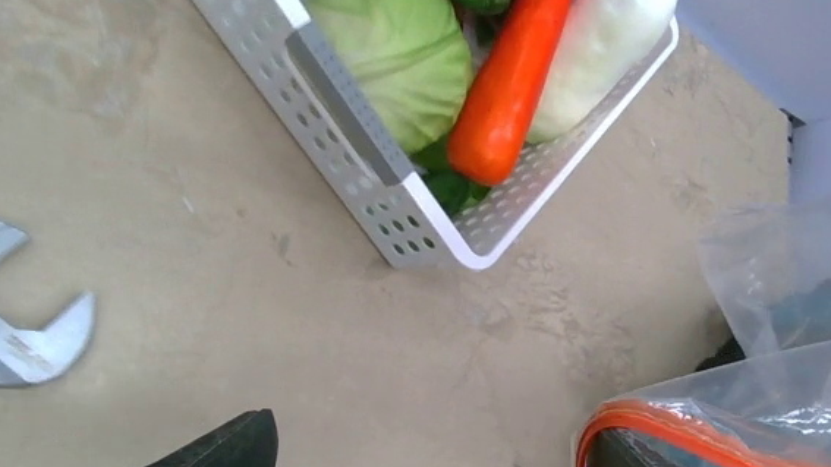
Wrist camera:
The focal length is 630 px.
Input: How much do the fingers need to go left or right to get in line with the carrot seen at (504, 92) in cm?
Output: 3.2 centimetres right
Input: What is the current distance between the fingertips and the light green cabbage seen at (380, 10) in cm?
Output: about 22.9 centimetres
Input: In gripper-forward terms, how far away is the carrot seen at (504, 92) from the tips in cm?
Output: about 24.8 centimetres
